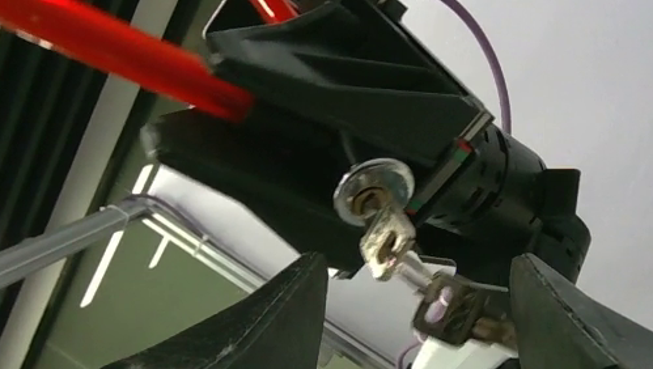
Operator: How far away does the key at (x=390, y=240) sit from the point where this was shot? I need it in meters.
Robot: 0.149
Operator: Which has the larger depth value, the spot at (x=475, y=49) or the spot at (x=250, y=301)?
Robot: spot at (x=475, y=49)
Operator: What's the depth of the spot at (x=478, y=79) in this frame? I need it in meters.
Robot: 0.736
